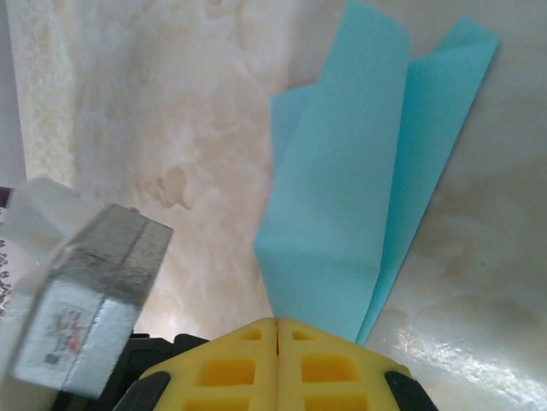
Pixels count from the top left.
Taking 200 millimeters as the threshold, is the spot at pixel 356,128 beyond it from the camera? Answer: nope
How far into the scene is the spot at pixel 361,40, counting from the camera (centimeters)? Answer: 10.7 centimeters
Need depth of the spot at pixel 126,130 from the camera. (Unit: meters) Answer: 0.258 meters
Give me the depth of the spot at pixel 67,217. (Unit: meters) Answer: 0.097 meters
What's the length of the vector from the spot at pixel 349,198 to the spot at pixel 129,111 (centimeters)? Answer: 20.2 centimeters
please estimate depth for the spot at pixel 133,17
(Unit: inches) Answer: 9.0 inches
